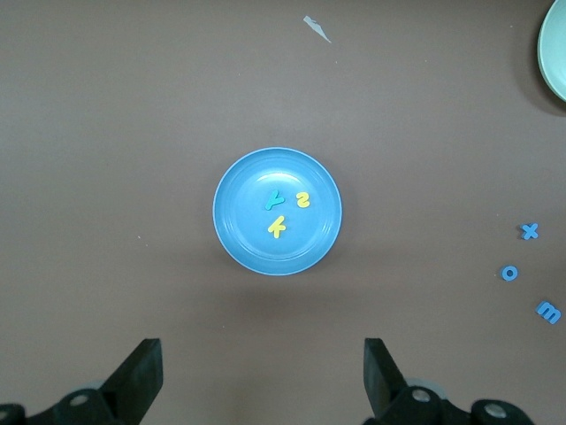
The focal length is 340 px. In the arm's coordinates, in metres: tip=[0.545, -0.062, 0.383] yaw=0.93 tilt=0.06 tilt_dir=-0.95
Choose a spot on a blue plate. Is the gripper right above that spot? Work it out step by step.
Blue plate: pixel (256, 195)
Going straight down, the gripper lands at: (283, 221)
Gap right in the picture ~ -0.041 m
Gap up in the picture ~ 0.042 m
Picture right, in the arm's axes = (cos(yaw), sin(yaw)) = (cos(0.93), sin(0.93)) = (0.598, 0.802)
Picture up, in the arm's axes = (-sin(yaw), cos(yaw)) = (-0.802, 0.598)
Move = gap right * picture right + gap up * picture up = -0.041 * (0.598, 0.802) + 0.042 * (-0.802, 0.598) = (-0.058, -0.008) m
Target = tip + move = (0.545, -0.062) + (-0.058, -0.008) = (0.487, -0.070) m
Length of the move = sqrt((-0.058)**2 + (-0.008)**2) = 0.059 m
Lined up (within 0.02 m)? 0.059 >= 0.02, so no
